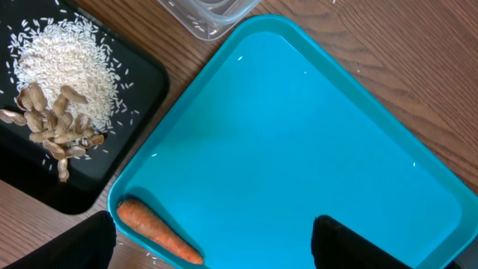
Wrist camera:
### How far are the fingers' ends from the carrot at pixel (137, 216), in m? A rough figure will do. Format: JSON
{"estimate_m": 0.23}

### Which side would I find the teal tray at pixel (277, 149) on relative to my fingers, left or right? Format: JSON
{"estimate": "right"}

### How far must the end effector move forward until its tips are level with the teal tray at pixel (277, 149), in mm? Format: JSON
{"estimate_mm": 205}

